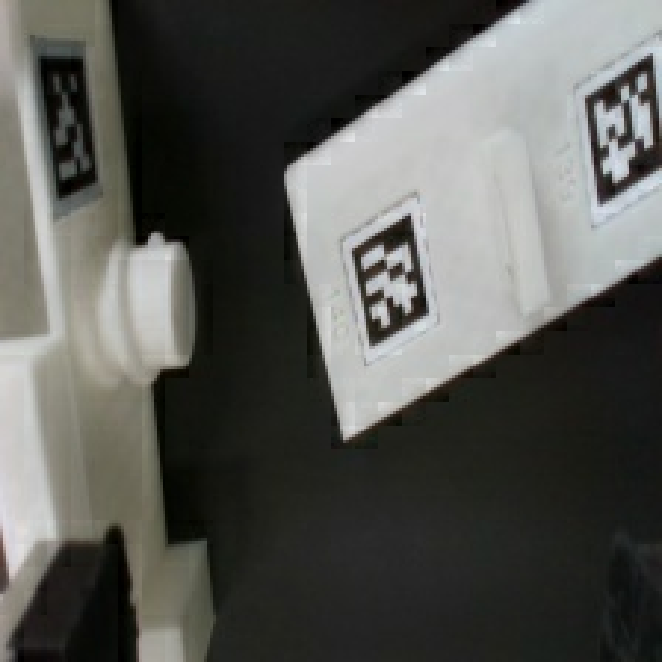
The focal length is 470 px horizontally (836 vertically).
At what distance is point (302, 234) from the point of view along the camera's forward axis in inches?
5.74

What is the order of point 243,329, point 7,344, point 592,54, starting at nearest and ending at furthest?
point 7,344, point 592,54, point 243,329

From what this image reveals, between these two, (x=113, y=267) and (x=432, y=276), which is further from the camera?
(x=432, y=276)

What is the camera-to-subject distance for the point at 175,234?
15.9cm

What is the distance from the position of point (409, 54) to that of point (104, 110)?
0.309 ft

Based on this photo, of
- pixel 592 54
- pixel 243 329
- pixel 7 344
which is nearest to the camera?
pixel 7 344

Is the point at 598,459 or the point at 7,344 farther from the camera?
the point at 598,459

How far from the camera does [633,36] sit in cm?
13.4

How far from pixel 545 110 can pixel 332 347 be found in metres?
0.075

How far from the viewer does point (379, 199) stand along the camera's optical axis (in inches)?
5.64

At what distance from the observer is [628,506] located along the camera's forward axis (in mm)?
173

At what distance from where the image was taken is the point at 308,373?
16.7 centimetres

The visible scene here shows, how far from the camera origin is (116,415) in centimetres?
14.2

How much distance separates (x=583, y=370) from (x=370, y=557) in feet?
0.280

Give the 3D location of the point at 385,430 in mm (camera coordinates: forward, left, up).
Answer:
(170, -18, -21)

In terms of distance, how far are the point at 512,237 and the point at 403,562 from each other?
0.278ft

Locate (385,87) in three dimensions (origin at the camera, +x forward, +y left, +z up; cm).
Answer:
(15.0, -1.6, 4.3)

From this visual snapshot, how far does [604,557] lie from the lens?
177 millimetres

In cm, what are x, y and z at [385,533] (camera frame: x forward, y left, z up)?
(17.7, -1.9, -4.4)

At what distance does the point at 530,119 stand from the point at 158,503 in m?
0.145

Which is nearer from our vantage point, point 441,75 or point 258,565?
point 441,75

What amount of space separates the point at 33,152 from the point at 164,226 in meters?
0.050

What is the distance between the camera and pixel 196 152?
6.08 inches
